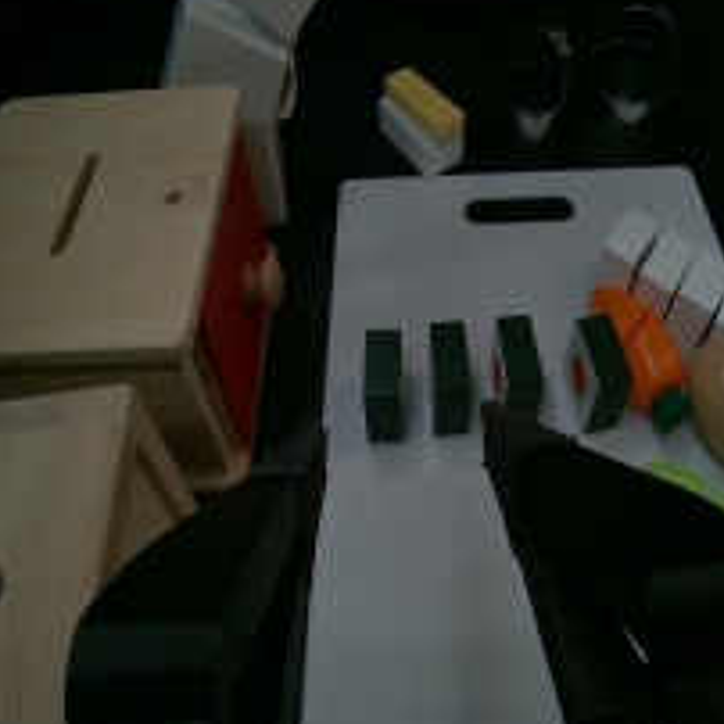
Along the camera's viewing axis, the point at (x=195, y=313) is 257 millimetres out.
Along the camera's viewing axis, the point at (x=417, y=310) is 381 millimetres out.
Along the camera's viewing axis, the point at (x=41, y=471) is 194 millimetres out.
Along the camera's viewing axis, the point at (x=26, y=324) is 257 millimetres out.
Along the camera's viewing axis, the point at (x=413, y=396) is 349 millimetres out.
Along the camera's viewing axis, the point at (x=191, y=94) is 333 millimetres out.
